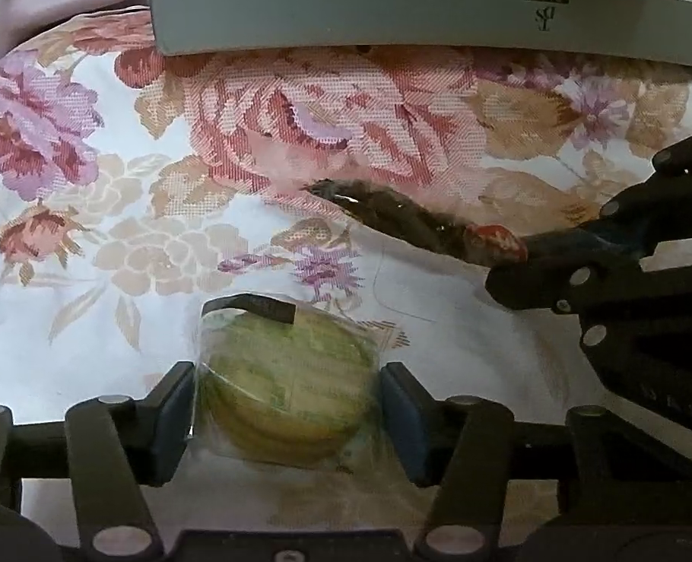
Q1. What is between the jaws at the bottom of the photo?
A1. A round greenish-yellow item in a wrapper

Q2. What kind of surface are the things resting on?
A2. White fabric with a flower pattern

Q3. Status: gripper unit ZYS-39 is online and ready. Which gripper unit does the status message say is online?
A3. The status message says unit ZYS-39 is online.

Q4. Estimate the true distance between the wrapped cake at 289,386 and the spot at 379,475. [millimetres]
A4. 39

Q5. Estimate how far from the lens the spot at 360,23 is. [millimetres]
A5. 237

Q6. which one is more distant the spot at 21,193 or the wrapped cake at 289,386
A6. spot at 21,193

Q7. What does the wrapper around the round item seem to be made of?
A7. It seems to be made of clear plastic.

